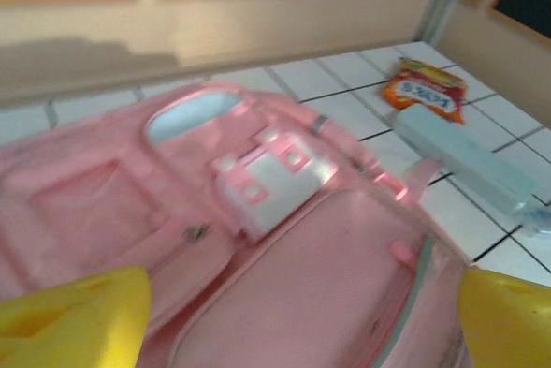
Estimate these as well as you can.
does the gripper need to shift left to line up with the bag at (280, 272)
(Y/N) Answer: Y
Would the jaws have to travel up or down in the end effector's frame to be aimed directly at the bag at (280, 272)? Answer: down
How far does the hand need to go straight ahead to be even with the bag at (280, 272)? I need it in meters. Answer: 0.139m
